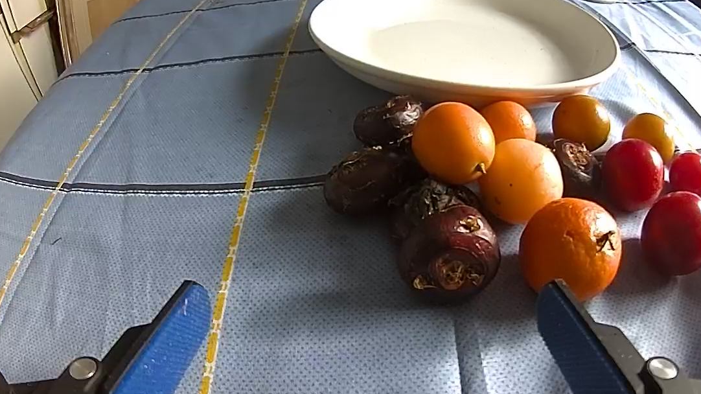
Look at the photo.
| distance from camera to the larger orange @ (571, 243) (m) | 0.138 |
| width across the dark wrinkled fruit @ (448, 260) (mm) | 39 |
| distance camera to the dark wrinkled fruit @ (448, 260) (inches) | 5.8 |
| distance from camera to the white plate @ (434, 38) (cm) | 33.6 |
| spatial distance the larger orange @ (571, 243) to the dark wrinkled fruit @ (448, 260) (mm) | 49 |
